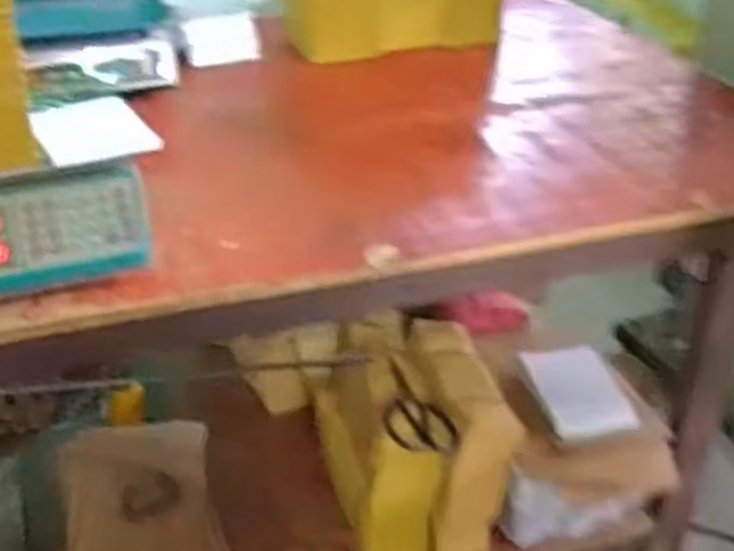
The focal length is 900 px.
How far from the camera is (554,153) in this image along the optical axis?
4.017 ft

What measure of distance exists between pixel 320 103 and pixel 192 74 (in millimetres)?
206

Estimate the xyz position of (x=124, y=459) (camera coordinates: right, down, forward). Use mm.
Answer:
(-330, 250, 1213)

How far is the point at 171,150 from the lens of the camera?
49.40 inches

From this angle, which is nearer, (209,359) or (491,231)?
(491,231)

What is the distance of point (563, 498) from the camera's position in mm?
1261

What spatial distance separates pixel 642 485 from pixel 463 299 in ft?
1.238

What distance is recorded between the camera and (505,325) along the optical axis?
142.1 cm

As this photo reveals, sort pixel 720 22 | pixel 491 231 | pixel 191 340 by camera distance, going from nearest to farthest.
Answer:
pixel 491 231, pixel 720 22, pixel 191 340

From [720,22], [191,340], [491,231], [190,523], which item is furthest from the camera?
[191,340]

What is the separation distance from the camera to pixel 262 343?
1.510 m

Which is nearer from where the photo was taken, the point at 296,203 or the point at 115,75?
the point at 296,203

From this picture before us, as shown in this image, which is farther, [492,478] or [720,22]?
[720,22]

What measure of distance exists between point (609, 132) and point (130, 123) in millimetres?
649

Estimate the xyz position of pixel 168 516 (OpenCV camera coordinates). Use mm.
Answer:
(-258, 314, 1166)

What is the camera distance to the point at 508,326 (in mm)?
1420

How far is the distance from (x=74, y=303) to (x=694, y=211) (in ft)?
2.263

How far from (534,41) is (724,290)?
64.0cm

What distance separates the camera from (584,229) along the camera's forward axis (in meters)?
1.044

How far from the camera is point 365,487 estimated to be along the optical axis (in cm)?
122.5

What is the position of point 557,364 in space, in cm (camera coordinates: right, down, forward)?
(26.8, 12.6, 128.8)

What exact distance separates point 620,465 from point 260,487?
0.613 metres

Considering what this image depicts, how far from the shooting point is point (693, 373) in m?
1.191
